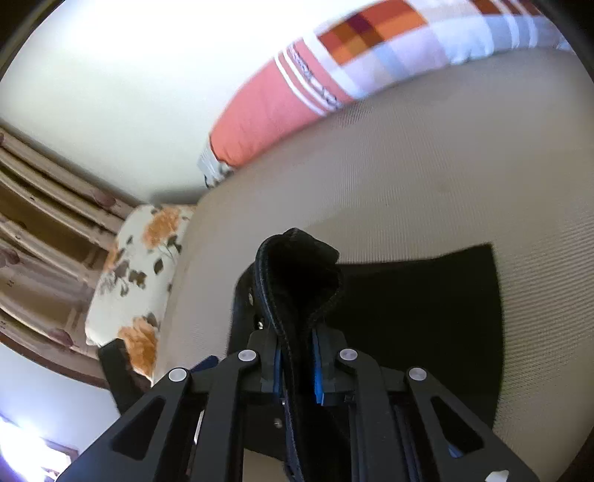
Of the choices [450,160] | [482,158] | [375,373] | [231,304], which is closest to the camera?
[375,373]

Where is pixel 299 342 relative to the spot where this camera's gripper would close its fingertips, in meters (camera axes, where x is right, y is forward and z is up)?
(0.001, -0.035, -0.003)

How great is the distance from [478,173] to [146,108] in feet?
2.58

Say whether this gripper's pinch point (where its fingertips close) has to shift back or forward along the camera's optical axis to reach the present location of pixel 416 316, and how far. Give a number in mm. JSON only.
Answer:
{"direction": "forward", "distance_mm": 34}

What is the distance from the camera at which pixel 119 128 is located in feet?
1.74

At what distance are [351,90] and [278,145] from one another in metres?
0.21

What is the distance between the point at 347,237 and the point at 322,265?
0.14 metres

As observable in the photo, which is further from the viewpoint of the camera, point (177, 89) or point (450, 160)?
point (177, 89)

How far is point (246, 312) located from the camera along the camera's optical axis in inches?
11.71

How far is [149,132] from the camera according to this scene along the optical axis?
563mm

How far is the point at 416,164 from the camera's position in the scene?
221mm

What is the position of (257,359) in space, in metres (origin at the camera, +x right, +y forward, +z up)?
(-0.014, 0.078, -0.040)

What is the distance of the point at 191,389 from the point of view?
0.06m

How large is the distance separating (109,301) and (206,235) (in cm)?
47.0

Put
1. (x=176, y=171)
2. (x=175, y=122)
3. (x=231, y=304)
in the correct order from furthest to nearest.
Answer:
(x=176, y=171), (x=175, y=122), (x=231, y=304)

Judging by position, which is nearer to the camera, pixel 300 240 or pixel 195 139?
pixel 300 240

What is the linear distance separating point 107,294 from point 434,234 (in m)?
0.91

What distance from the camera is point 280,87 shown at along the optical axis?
34.5cm

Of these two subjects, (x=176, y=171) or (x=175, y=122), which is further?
(x=176, y=171)

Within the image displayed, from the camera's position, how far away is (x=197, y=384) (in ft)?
0.22

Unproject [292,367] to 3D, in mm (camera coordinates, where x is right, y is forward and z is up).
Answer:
(-1, 84, -46)

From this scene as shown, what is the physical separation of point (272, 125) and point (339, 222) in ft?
0.96

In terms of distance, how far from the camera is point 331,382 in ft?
0.23

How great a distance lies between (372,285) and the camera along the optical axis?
0.20 m

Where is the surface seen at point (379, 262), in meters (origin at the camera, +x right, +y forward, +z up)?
(0.081, 0.211, -0.010)

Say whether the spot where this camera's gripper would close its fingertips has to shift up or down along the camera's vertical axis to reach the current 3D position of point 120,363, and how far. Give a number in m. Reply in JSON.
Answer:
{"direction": "down", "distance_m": 0.069}

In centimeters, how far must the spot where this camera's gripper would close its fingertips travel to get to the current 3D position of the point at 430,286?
11.5
